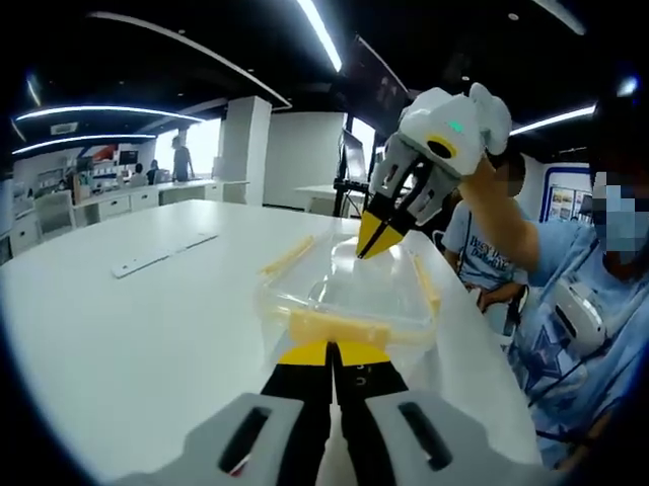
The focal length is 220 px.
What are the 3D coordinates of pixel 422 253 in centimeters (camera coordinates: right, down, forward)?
(24.4, 2.9, 52.9)

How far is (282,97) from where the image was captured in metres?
3.869

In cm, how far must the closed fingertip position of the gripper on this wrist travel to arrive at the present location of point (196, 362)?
13.3

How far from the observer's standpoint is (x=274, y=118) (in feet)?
14.702

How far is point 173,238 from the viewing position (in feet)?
1.389

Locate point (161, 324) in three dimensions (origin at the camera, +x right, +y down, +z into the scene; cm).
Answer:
(-18.9, 9.2, 17.1)

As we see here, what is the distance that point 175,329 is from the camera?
17.3 cm

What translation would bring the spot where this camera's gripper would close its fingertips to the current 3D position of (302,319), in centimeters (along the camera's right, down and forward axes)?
(-1.3, -0.7, -0.9)

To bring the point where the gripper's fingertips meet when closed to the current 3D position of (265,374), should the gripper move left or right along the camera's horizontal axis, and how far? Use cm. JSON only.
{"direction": "left", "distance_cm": 5.3}

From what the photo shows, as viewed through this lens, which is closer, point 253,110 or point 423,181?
point 423,181

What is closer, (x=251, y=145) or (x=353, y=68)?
(x=353, y=68)

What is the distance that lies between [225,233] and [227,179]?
14.175 feet

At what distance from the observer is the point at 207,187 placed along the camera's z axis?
2.588 meters

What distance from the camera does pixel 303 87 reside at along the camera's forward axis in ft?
11.338

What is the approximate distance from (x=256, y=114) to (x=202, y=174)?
6.899 feet

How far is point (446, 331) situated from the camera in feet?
0.739

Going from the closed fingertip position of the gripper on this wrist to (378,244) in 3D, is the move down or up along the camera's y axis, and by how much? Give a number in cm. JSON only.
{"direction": "up", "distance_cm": 4.9}

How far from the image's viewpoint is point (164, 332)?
0.533 feet

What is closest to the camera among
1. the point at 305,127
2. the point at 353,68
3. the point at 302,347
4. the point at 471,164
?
the point at 302,347

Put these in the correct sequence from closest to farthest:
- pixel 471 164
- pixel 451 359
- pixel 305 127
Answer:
1. pixel 471 164
2. pixel 451 359
3. pixel 305 127

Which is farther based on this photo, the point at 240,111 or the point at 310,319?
the point at 240,111

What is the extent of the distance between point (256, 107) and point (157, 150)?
3.650 meters

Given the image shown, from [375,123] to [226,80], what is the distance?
3693mm

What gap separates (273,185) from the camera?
4886mm

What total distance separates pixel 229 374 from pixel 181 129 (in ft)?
22.663

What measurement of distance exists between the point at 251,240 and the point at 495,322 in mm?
842

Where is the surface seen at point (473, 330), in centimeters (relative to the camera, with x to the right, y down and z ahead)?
(19.2, 11.8, 22.2)
